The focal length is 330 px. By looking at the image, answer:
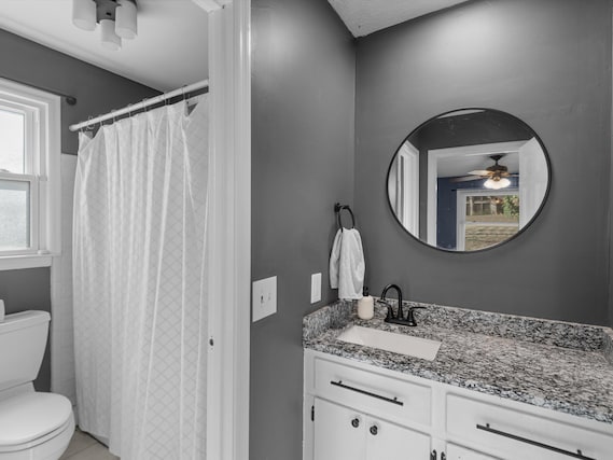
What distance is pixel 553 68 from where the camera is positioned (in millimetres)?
1430

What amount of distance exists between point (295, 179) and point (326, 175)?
284 mm

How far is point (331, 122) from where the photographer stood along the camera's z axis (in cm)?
161

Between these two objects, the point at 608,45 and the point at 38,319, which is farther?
the point at 38,319

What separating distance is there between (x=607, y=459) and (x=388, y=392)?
0.60m

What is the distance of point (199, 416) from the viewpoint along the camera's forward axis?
1.45 meters

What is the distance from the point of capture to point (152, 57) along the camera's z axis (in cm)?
224

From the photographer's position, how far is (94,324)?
2.01 metres

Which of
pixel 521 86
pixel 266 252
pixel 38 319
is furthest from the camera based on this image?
pixel 38 319

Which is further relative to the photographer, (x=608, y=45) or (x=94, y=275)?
(x=94, y=275)

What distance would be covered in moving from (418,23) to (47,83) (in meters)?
2.28

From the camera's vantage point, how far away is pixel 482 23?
155 centimetres

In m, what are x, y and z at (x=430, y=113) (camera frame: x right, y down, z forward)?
(0.62, -0.58, 1.66)

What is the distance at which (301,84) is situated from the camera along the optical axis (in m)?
1.37

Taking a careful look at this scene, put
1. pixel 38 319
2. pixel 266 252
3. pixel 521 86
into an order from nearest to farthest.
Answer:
1. pixel 266 252
2. pixel 521 86
3. pixel 38 319

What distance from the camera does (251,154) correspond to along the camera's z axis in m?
1.10

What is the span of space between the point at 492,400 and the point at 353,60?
1700mm

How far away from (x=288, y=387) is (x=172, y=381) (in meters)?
0.63

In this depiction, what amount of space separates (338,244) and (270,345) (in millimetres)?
646

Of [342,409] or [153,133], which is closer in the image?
[342,409]

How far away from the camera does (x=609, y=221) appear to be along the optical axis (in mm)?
1353

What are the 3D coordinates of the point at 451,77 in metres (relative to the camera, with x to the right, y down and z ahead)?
(0.70, -0.74, 1.61)

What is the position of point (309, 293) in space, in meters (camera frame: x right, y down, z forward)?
(0.01, 0.28, 1.46)
